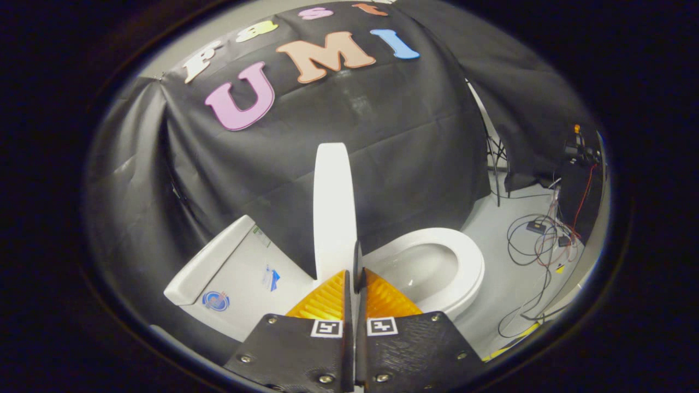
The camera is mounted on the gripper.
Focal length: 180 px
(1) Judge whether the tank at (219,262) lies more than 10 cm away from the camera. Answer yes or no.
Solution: yes
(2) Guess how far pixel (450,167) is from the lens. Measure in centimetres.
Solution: Close to 74.2 cm.
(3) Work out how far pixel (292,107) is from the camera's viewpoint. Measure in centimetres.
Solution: I'd estimate 59.0 cm.
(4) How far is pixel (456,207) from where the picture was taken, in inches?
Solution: Looks like 32.3 in.
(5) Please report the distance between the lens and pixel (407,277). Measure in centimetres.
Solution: Estimated at 48.2 cm.
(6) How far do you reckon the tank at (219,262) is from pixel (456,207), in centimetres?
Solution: I'd say 97.1 cm.
